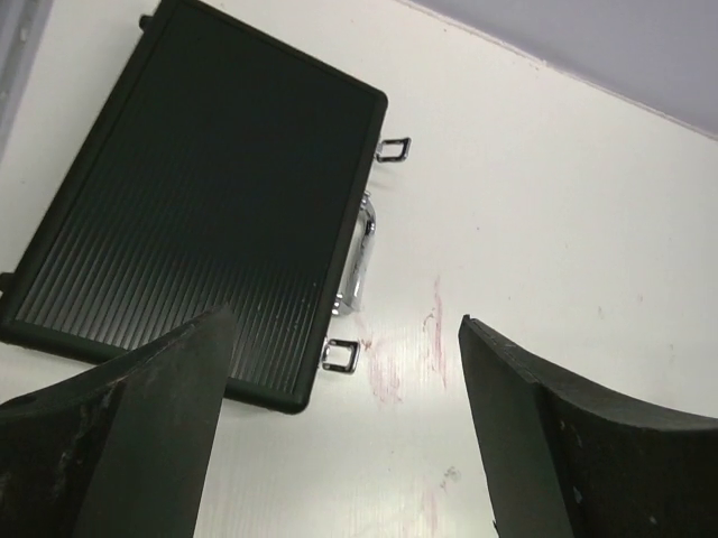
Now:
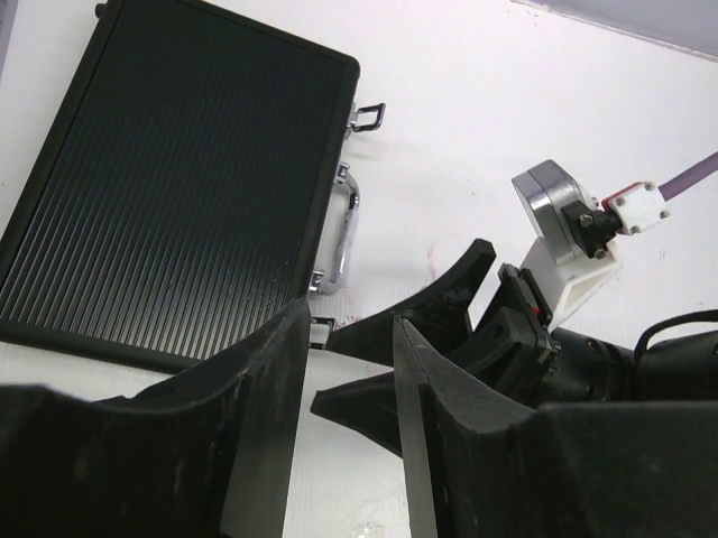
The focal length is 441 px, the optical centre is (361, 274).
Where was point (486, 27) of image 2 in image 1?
[493, 75]
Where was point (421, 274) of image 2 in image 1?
[428, 302]
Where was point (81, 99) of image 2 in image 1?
[122, 106]
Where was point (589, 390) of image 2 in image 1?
hidden
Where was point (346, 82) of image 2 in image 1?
[376, 114]
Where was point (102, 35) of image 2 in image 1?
[146, 47]
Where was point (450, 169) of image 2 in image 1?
[458, 204]
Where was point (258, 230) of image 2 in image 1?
[288, 250]
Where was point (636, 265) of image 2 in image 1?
[619, 306]
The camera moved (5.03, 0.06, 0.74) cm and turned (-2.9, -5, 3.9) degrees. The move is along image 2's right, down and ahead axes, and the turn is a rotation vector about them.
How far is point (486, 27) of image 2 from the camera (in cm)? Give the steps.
Same point in image 1: (493, 75)
Lens distortion: small
Corrected for the turn = (493, 75) rotated by (2.9, 5, -3.9) degrees = (525, 31)
Disparity in x = 525 − 486 = 39 px
Pixels from centre = 525 − 361 = 164 px
Depth = (focal length × move right − pixels from centre × move ahead) / disparity = (441 × 5.03 − 164 × 0.74) / 39 = (2218.23 − 121.36) / 39 = 2096.87 / 39 = 53.8 cm
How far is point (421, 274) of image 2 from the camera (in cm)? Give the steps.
Same point in image 1: (428, 302)
Lens distortion: small
Corrected for the turn = (428, 302) rotated by (2.9, 5, -3.9) degrees = (469, 274)
Disparity in x = 469 − 421 = 48 px
Pixels from centre = 469 − 361 = 108 px
Depth = (focal length × move right − pixels from centre × move ahead) / disparity = (441 × 5.03 − 108 × 0.74) / 48 = (2218.23 − 79.92) / 48 = 2138.31 / 48 = 44.5 cm
